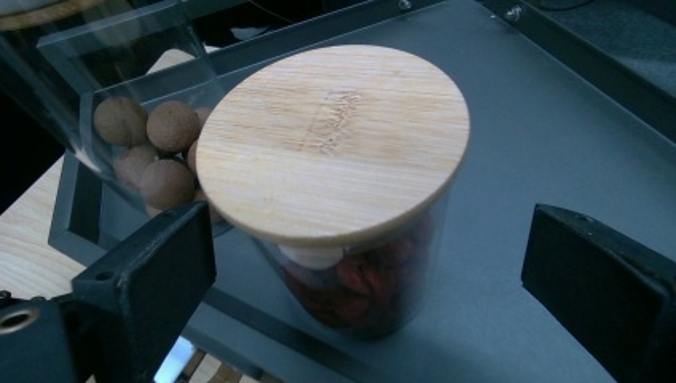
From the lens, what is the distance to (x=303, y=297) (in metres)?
0.110

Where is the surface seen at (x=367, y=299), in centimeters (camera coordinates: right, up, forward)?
(0.9, -3.1, 10.2)

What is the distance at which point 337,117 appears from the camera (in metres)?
0.086

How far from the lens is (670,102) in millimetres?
165

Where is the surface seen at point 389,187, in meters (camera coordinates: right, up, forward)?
(0.011, 0.001, 0.071)

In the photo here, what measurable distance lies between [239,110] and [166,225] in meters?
0.036

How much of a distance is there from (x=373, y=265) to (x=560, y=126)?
6.23 inches

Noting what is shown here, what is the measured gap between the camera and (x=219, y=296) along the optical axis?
155mm

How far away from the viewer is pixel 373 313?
0.113m

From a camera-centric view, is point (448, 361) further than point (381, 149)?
Yes

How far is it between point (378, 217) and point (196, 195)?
116 mm

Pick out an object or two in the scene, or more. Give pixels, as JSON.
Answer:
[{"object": "short glass jar", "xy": [375, 294]}]

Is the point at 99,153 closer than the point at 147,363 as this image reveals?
No

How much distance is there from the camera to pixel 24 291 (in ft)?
1.038

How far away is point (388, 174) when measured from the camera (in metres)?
0.073

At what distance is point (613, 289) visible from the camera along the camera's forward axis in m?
0.066

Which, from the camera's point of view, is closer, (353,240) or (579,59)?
(353,240)
